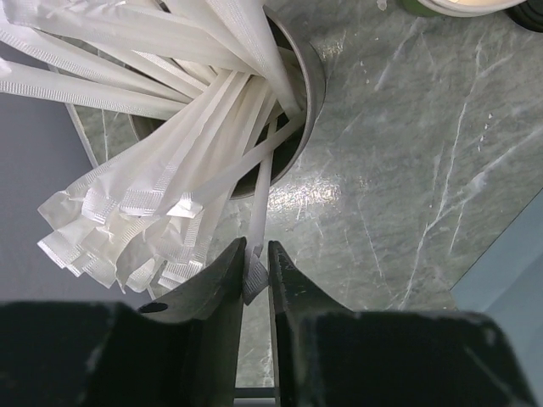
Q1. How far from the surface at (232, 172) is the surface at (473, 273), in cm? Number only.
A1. 31

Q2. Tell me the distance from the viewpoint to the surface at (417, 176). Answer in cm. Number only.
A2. 32

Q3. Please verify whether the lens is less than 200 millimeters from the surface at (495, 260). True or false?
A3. false

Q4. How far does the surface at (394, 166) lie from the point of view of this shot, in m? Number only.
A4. 0.32

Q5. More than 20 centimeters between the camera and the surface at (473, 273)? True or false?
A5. true

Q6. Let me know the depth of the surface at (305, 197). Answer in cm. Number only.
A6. 35

